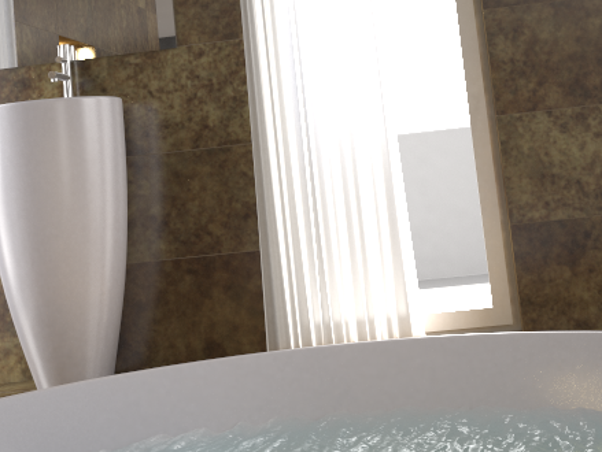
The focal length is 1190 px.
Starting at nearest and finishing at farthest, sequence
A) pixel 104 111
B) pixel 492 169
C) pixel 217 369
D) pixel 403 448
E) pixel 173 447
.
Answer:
1. pixel 403 448
2. pixel 173 447
3. pixel 217 369
4. pixel 104 111
5. pixel 492 169

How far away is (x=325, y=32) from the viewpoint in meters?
3.93

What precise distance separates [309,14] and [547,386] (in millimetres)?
1905

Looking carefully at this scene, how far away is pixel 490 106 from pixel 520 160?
0.24 meters

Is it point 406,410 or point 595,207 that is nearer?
point 406,410

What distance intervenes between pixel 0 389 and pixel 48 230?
66cm

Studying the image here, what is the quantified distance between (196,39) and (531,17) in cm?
114

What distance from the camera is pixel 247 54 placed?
3958 mm

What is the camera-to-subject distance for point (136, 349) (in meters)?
4.11

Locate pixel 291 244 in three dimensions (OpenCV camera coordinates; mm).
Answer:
(-31, 55, 3965)

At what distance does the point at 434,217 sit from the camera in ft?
21.4

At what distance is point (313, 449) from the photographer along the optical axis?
2236 mm

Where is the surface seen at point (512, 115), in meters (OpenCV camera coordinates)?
(0.70, -0.36, 3.89)

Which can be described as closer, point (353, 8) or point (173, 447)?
point (173, 447)

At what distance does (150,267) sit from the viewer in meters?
4.09

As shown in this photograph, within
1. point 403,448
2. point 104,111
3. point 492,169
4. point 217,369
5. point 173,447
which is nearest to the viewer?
point 403,448

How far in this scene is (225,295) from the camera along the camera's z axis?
13.3 feet

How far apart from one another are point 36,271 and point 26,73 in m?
0.79

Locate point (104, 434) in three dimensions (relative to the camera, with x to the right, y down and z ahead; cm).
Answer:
(-39, 41, 248)

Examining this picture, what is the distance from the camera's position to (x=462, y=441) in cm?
220

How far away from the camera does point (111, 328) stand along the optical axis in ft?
12.7

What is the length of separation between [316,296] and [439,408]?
149 centimetres

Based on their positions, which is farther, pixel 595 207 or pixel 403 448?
pixel 595 207
